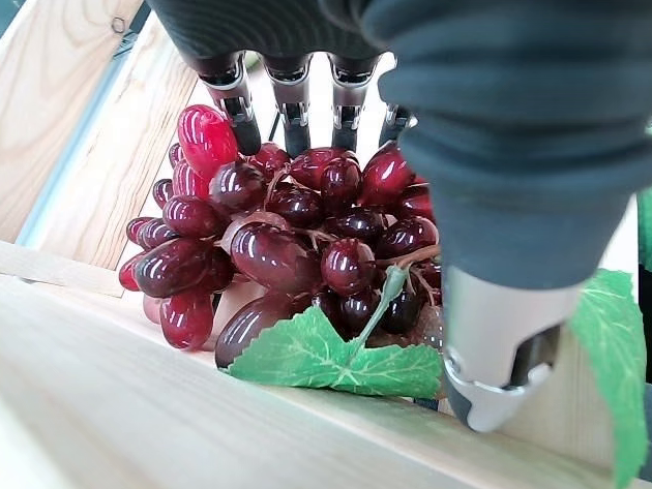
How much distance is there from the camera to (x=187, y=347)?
12.0 centimetres

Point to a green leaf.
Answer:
(329, 359)

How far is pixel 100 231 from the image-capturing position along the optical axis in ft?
0.926

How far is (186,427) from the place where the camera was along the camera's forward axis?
60 millimetres

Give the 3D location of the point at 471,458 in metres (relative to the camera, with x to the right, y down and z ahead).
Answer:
(0.035, 0.052, 0.076)

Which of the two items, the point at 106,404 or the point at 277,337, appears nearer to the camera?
the point at 106,404

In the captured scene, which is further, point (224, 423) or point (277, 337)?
point (277, 337)

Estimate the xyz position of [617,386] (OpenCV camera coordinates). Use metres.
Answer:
(0.083, 0.040, 0.088)

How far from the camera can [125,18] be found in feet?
0.999

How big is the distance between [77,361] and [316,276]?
0.226ft

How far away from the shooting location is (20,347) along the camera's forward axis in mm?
82

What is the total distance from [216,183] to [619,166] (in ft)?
0.379

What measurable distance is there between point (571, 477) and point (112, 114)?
369mm

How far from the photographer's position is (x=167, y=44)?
33.1cm

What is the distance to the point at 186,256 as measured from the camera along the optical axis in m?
0.117

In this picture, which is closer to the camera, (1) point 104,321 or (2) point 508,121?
(2) point 508,121

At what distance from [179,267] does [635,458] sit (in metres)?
0.146

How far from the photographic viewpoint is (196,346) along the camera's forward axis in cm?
12.3
